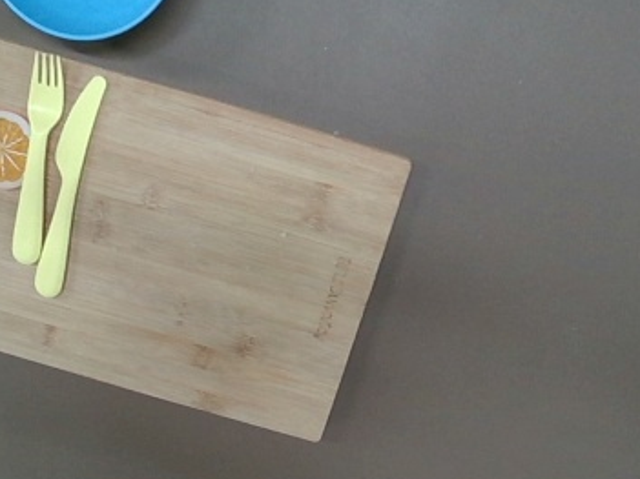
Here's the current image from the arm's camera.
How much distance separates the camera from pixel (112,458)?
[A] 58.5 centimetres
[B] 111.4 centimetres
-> A
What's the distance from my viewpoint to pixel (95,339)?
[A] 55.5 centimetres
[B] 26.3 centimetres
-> A
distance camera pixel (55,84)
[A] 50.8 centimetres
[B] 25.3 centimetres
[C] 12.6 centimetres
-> A
